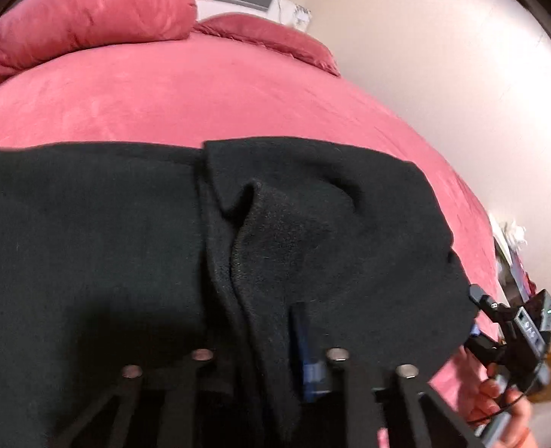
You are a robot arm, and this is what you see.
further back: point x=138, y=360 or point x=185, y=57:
point x=185, y=57
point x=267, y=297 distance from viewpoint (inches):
5.0
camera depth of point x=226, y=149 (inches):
6.9
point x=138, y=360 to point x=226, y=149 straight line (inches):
6.3
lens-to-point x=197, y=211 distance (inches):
6.2
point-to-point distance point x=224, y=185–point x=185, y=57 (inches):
18.7
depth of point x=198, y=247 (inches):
5.6
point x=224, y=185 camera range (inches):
6.4
